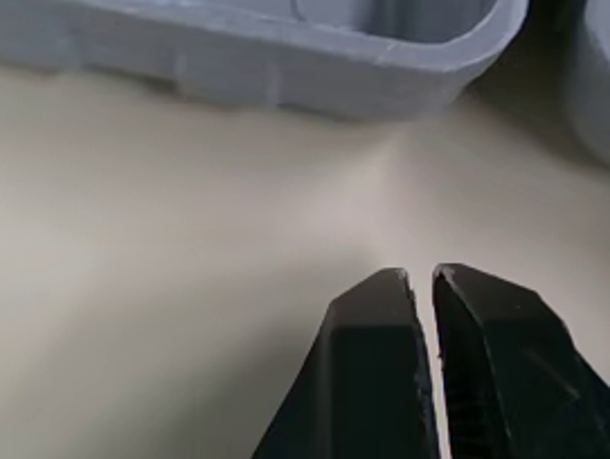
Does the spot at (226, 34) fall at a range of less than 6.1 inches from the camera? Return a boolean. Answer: true
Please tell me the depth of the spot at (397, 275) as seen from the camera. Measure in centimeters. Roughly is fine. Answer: 10 centimeters
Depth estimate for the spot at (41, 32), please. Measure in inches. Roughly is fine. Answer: 4 inches
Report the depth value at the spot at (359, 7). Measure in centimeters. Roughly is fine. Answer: 13 centimeters
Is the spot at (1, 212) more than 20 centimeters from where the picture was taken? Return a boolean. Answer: false
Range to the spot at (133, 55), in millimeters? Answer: 109 millimeters
